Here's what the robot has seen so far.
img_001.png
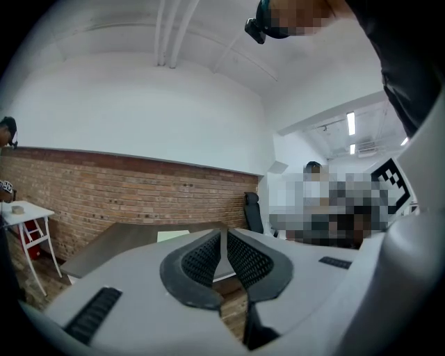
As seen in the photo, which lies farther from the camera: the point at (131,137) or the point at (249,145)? the point at (249,145)
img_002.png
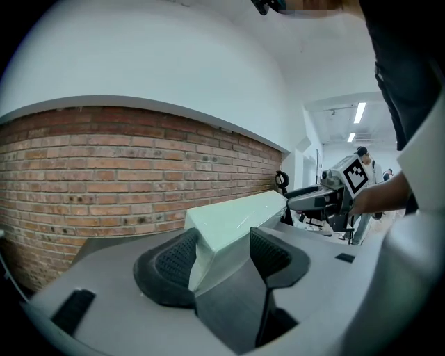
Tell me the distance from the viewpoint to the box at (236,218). approximately 11 cm
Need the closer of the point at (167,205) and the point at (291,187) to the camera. the point at (167,205)
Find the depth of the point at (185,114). approximately 52 cm
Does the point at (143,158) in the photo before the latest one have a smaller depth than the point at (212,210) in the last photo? no
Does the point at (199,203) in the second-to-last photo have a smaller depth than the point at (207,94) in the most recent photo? no
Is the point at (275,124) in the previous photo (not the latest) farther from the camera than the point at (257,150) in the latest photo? yes
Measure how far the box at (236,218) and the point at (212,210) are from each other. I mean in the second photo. approximately 3 cm
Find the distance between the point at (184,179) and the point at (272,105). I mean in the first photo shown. approximately 199 cm
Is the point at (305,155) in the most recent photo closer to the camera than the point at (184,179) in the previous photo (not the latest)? no
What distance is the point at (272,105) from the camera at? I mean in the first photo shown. approximately 164 cm
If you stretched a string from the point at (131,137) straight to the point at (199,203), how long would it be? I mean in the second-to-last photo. approximately 103 cm
